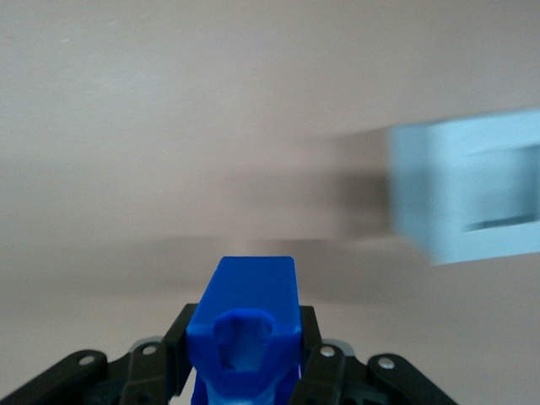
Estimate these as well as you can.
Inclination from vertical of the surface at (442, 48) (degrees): 90
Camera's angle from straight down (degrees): 12
